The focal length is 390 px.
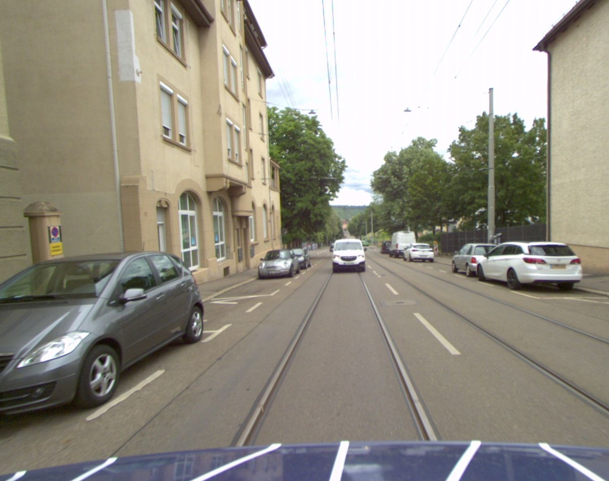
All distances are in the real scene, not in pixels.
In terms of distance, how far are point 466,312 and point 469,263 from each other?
7.76 m

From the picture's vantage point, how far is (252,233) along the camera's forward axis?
27024 millimetres

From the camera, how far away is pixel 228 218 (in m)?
20.8

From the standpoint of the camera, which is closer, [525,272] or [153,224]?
[525,272]

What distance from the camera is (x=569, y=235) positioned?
1451 centimetres

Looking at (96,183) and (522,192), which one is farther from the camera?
(522,192)

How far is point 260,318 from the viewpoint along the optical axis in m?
9.33

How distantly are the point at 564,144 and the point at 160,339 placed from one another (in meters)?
16.4

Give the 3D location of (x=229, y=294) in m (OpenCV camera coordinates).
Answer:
(-2.66, 1.99, 14.63)

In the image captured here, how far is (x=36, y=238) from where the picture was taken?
829 centimetres

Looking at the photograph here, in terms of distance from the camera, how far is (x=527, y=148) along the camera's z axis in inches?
1267

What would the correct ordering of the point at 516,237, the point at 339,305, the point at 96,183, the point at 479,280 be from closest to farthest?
the point at 339,305
the point at 96,183
the point at 479,280
the point at 516,237

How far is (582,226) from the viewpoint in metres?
13.6

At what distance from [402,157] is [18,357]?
5714 centimetres

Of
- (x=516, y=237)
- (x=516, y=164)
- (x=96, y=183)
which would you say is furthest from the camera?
(x=516, y=164)

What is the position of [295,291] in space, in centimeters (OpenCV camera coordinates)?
(-23, 185, 1409)

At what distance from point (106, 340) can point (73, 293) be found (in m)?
1.81

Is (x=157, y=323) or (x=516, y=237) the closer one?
(x=157, y=323)

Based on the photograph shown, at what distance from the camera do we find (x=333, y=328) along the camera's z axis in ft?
25.2

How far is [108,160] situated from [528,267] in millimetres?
12540

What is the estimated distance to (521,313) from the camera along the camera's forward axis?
7801 millimetres

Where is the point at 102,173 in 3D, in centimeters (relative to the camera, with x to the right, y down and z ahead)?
(-586, -197, 1225)

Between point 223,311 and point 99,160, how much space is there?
5.92 meters
